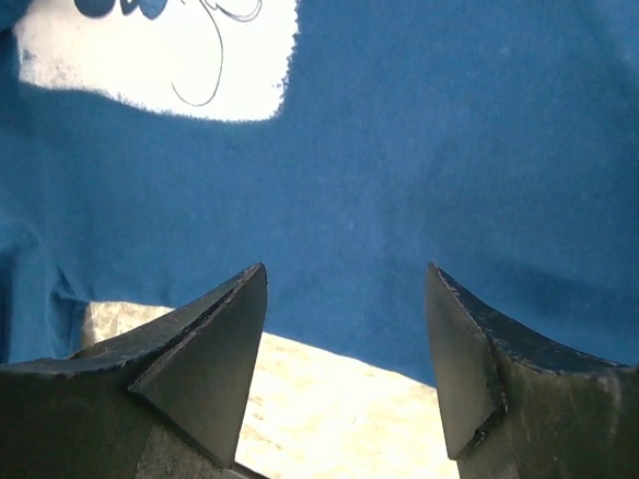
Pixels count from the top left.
- Estimate the camera's range to the blue t-shirt seen at x=341, y=126.
A. 14.4 cm
B. 20.9 cm
C. 6.8 cm
D. 9.9 cm
- B
- How far across, left or right, is the blue t-shirt seen at x=341, y=126 from the jaws?
- Left: 0.4 cm.
